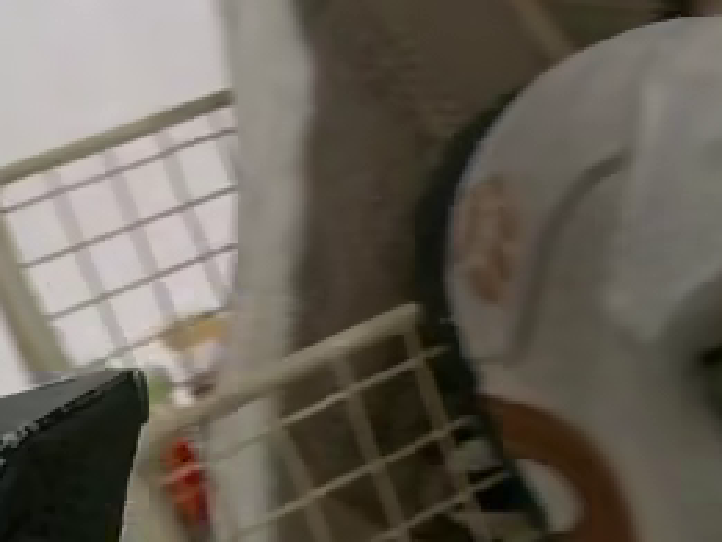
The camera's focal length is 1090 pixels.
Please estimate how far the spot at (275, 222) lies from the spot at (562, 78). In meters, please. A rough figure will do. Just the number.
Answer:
0.09
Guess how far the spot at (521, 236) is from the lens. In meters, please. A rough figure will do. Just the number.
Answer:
0.14
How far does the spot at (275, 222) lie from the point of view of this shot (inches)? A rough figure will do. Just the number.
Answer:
8
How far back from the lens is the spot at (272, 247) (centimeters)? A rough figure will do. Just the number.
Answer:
21
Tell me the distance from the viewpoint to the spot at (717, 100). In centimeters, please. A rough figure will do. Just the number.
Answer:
11
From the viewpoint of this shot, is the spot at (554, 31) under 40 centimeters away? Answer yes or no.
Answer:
Yes
